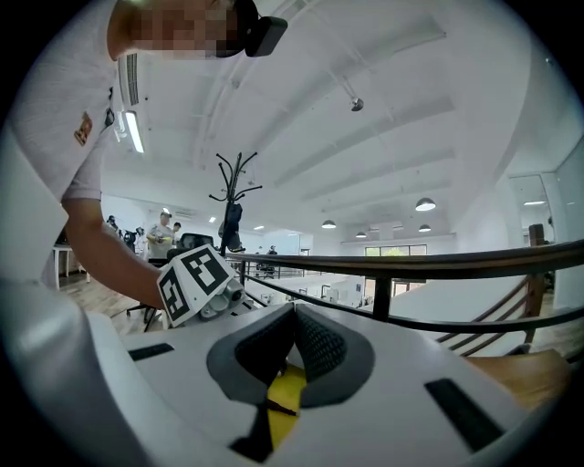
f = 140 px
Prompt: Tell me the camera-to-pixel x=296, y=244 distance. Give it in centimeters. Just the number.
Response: 769

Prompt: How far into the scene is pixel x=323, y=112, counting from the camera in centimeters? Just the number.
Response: 253

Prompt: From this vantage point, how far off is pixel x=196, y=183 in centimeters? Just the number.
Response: 483

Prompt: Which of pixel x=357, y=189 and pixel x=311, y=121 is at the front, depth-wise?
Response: pixel x=311, y=121

